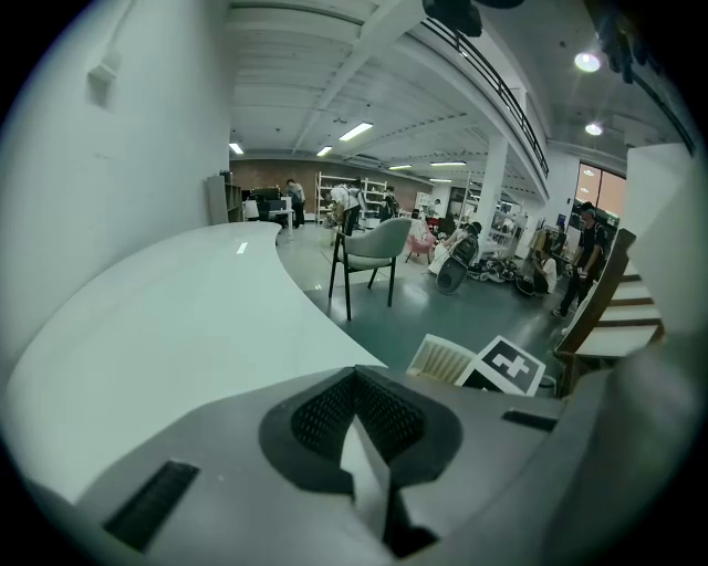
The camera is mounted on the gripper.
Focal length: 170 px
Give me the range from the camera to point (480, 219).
92.3 in
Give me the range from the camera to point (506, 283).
93.9 in
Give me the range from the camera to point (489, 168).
77.0 in
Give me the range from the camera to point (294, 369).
4.6 in
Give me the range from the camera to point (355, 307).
56.6 in
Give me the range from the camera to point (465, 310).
61.3 in
